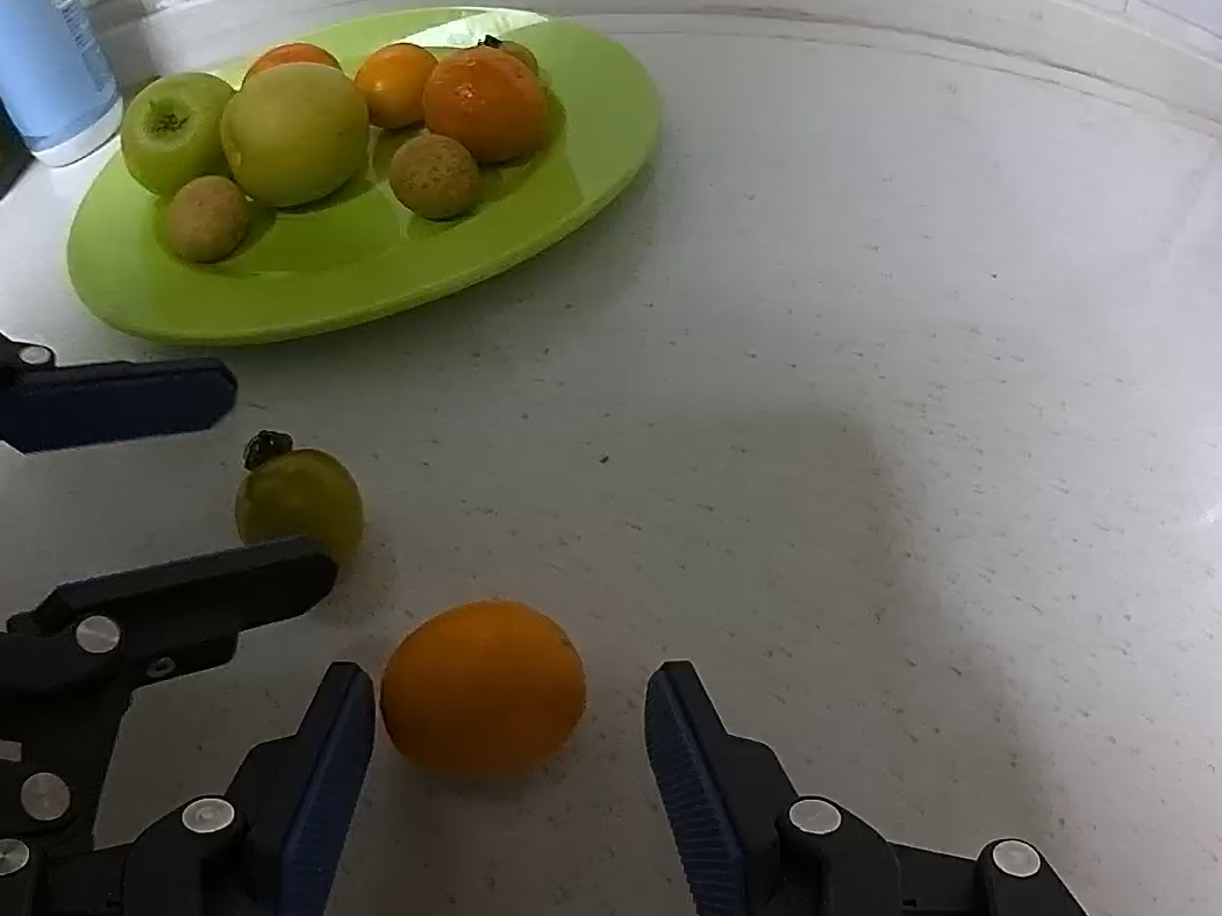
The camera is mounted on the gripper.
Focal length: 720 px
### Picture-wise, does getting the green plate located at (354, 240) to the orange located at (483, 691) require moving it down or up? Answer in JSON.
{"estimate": "down"}

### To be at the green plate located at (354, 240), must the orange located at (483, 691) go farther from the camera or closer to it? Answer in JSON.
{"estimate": "farther"}

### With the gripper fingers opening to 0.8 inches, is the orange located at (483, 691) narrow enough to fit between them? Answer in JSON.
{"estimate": false}

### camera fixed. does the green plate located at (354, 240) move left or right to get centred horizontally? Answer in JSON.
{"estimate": "right"}

